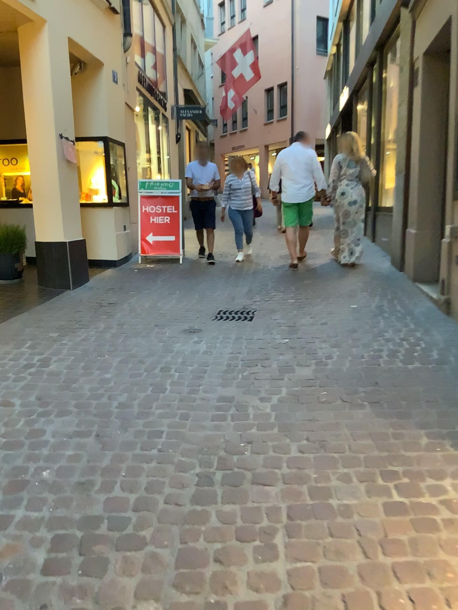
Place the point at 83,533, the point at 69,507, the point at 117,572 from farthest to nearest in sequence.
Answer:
the point at 69,507, the point at 83,533, the point at 117,572

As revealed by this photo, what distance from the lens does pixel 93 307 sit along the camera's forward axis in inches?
194

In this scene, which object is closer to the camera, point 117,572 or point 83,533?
point 117,572

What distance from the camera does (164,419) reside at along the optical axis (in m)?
2.69

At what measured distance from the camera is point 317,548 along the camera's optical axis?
1714 mm

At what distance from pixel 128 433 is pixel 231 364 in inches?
41.8

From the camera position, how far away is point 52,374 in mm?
3260

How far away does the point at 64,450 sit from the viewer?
2373 millimetres

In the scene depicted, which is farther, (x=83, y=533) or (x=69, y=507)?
(x=69, y=507)

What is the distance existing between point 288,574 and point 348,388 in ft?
4.87

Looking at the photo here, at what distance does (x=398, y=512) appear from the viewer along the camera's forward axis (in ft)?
6.11

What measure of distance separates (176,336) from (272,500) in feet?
7.32

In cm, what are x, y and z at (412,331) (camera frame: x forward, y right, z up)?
(391, 143, -26)

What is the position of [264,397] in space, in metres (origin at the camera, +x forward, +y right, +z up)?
(2.91, 0.21, -0.57)

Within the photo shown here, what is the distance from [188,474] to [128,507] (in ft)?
1.02

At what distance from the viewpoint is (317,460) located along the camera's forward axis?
2242 mm

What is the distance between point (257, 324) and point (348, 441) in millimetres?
2038

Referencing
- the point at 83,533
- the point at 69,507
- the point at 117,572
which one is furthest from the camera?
the point at 69,507

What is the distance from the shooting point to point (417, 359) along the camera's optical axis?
10.9 ft

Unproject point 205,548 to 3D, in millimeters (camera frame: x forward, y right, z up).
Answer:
(1755, -79, -868)

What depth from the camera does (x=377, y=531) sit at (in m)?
1.77

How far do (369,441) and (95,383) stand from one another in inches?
65.9
